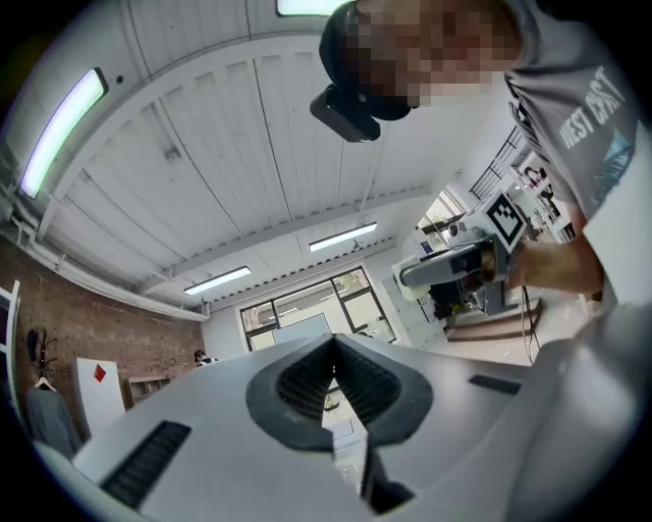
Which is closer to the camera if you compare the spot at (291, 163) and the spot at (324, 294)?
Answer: the spot at (291, 163)
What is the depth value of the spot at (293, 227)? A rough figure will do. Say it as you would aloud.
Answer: two hundred twelve centimetres
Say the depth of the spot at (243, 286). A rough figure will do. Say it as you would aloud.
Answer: three hundred forty centimetres
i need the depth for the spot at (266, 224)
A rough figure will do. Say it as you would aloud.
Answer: two hundred five centimetres
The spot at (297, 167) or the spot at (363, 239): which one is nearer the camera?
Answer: the spot at (297, 167)
